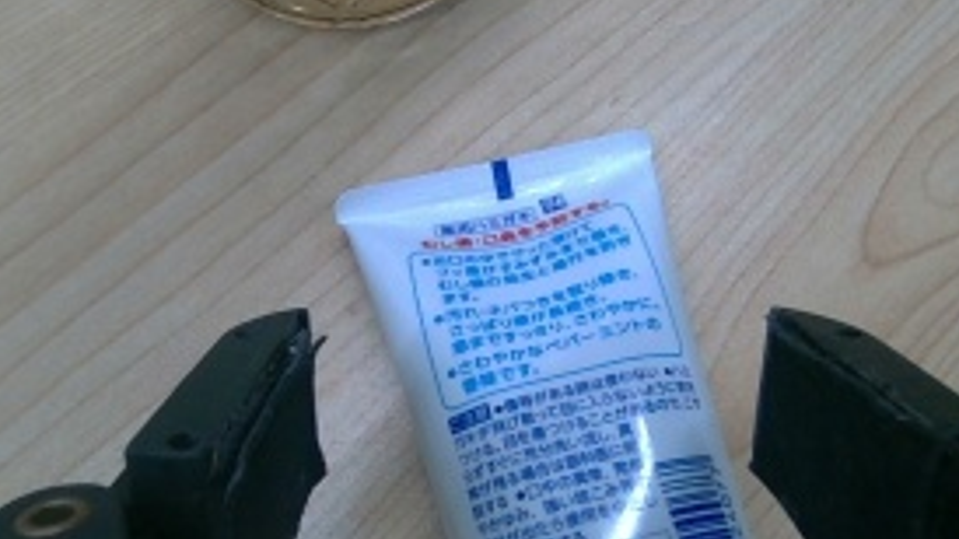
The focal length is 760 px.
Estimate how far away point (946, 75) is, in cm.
15.9
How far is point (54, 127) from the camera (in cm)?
16.1
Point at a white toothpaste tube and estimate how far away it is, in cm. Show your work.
Pixel: (551, 425)
Endpoints: (438, 502), (714, 426)
Apparent span = √((714 - 438)² + (502 - 426)²) = 286 px
Real span ≈ 4.4 cm
Distance from the camera = focal length × real span / apparent span = 760 × 4.4 / 286 = 11.7 cm
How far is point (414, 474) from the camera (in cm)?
13.9
